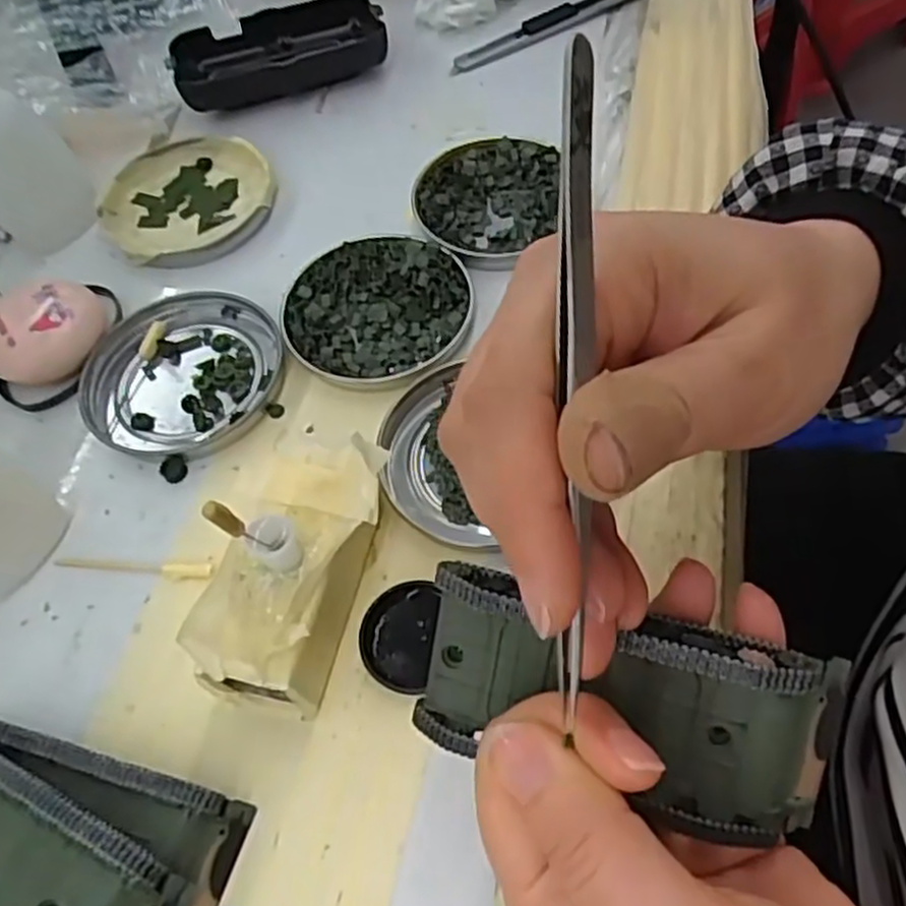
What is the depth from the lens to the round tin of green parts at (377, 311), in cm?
32.5
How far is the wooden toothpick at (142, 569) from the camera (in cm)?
27.3
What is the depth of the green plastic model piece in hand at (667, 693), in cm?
18.5
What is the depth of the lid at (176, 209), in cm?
36.8
